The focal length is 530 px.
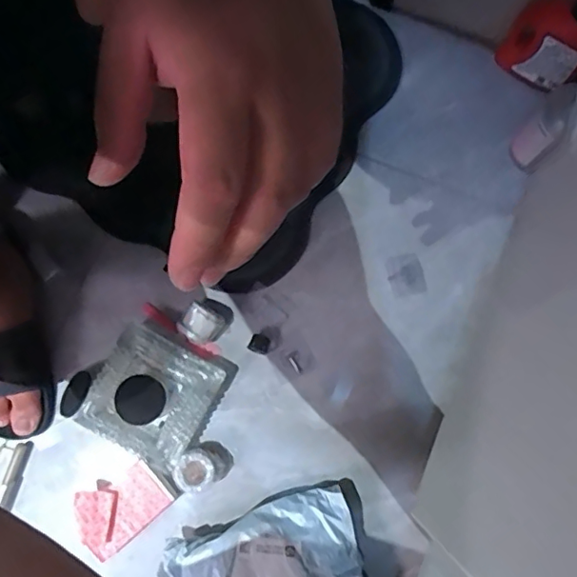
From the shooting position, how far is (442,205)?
0.781m

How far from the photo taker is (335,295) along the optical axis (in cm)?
75.5

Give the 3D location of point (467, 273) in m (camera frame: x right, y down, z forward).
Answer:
(0.255, -0.021, 0.763)

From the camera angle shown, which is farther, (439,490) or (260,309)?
(260,309)

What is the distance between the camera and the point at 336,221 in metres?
0.769

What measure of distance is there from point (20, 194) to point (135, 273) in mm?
196

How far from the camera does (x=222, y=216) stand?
210 mm

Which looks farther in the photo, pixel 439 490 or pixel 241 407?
pixel 241 407

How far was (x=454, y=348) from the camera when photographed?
0.750 m

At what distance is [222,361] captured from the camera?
28.89 inches

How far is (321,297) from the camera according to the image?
75.5 cm

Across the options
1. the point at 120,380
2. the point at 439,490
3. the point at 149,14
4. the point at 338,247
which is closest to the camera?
the point at 149,14

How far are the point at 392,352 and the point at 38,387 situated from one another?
1.554 feet

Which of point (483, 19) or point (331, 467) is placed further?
point (483, 19)

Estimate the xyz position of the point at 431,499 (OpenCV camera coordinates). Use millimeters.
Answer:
(99, 146, 369)

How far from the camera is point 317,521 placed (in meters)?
0.655

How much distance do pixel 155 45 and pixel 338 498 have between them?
594 millimetres

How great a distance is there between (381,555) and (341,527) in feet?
0.304

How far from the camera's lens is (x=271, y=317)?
2.444ft

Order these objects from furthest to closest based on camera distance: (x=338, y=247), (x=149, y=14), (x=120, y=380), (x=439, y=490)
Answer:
(x=338, y=247)
(x=120, y=380)
(x=439, y=490)
(x=149, y=14)

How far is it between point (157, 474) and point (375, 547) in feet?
0.996

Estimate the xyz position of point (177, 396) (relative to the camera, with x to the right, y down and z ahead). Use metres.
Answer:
(-0.145, 0.141, 0.695)

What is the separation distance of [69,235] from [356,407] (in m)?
0.470
